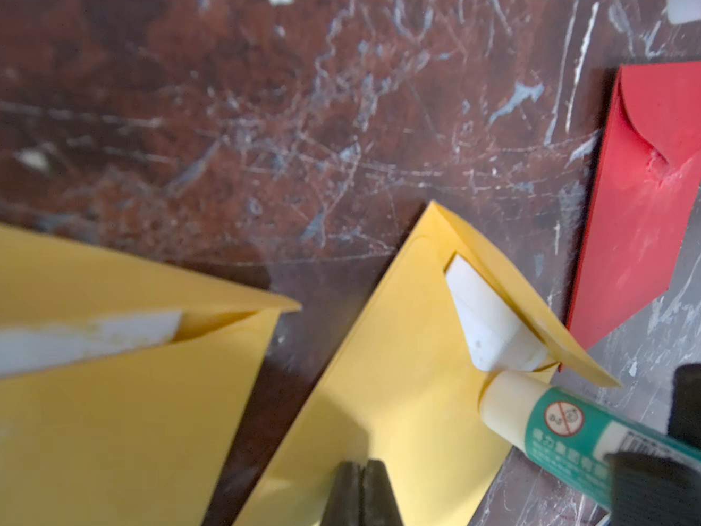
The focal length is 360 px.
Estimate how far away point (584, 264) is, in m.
0.135
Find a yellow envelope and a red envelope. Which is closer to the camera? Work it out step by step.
Yellow envelope: at (389, 406), depth ≈ 9.7 cm
Red envelope: at (677, 104), depth ≈ 13.4 cm
Depths: 9.7 < 13.4
Closer: yellow envelope
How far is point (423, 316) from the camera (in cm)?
9.4
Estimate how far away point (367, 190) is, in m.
0.075
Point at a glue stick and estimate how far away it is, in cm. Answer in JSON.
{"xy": [563, 430], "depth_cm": 9.8}
